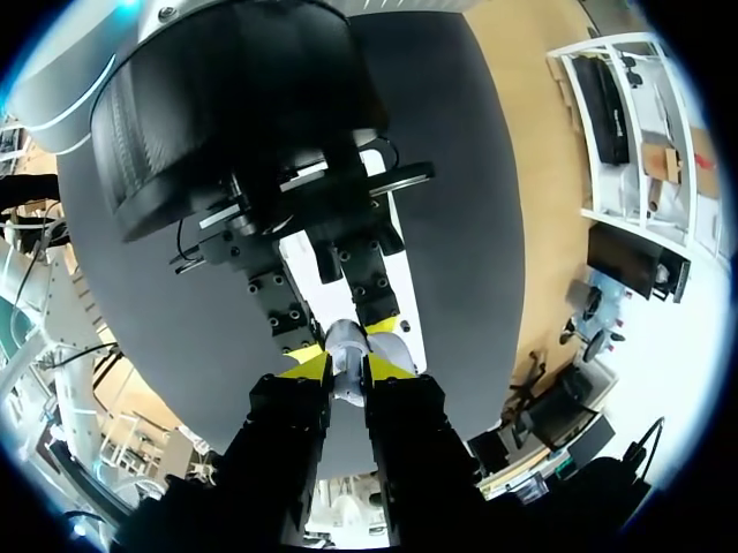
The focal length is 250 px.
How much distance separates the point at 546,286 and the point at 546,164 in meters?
0.816

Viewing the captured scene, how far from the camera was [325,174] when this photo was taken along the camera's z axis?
0.090 m

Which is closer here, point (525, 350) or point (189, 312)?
point (189, 312)

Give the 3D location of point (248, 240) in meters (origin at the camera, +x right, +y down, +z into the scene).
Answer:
(-0.043, -0.011, 0.092)

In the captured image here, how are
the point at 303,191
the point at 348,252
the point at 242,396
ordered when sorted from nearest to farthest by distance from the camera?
1. the point at 303,191
2. the point at 348,252
3. the point at 242,396

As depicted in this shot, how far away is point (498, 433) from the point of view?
1.486m

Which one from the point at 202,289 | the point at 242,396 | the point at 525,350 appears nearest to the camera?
the point at 202,289

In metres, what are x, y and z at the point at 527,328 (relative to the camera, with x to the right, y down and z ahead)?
(1.244, 0.440, 1.406)

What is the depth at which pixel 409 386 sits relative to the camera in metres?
0.073

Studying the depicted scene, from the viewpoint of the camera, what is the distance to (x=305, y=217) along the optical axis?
0.094 m

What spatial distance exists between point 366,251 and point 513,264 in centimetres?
28.2

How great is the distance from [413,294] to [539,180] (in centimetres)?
136.0

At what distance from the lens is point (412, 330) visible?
0.966 ft

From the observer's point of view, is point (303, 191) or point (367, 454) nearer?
point (303, 191)

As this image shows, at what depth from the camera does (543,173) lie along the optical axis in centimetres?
103.0

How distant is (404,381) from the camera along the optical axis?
7.6cm

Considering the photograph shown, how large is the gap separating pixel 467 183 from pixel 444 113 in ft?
0.277

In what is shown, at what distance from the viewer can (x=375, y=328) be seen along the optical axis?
12.5cm

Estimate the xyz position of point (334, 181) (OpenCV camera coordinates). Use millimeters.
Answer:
(-8, -34, 91)

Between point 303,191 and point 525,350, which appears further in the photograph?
point 525,350

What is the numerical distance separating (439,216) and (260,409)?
0.819 feet

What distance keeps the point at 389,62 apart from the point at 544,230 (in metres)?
1.487

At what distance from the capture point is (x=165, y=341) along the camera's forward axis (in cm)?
26.5
